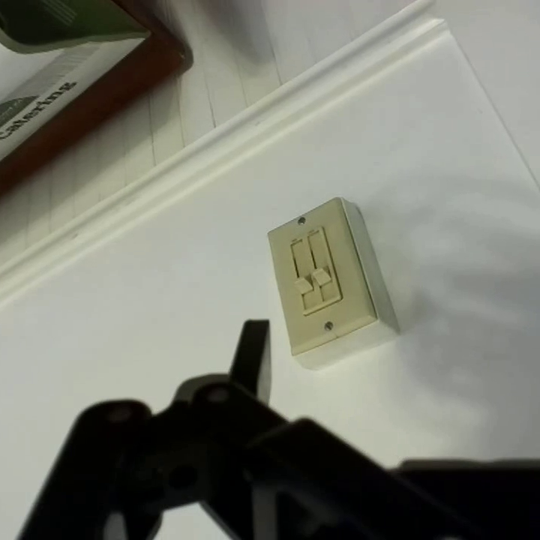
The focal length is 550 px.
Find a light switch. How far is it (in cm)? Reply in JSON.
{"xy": [334, 301], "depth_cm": 40.6}
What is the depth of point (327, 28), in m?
0.549
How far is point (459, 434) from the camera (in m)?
0.374
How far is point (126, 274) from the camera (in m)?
0.607
